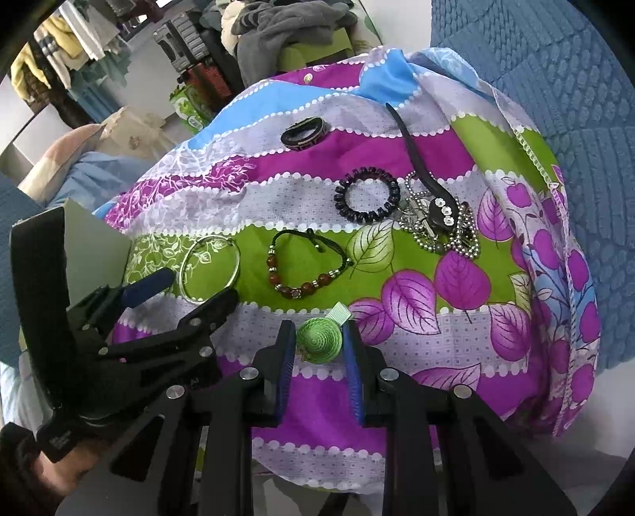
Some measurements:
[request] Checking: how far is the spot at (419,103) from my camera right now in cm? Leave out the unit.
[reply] 20.1
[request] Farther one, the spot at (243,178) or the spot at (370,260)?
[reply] spot at (243,178)
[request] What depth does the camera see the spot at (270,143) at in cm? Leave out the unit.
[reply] 24.0
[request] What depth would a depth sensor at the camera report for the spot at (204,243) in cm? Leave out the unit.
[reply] 20.3
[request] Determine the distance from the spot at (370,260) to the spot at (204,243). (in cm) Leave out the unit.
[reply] 14.4
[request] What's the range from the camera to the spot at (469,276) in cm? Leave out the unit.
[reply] 13.3
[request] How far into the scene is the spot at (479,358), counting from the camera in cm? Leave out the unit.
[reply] 10.3
